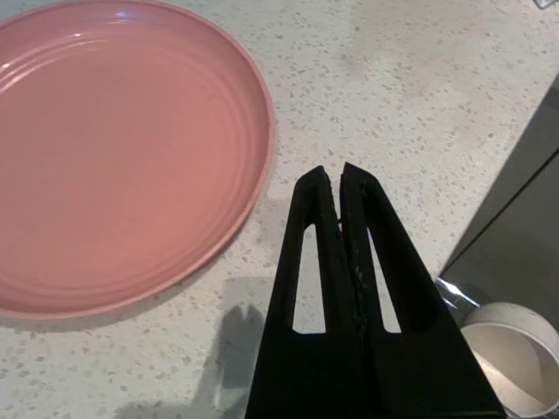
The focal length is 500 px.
Q1. Is the pink plate near (74, 157) less than 20 centimeters away from where the picture was taken?
A1. No.

Q2. between the point at (90, 198) and the point at (449, 53) which is further from camera
A2. The point at (449, 53).

Q3. If you stretched a string from the pink plate near (74, 157) straight to the point at (429, 214), how long would it be?
A3. 20.9 centimeters.

Q4. Let me know the depth of the point at (99, 180).
A4. 29.0 centimeters.

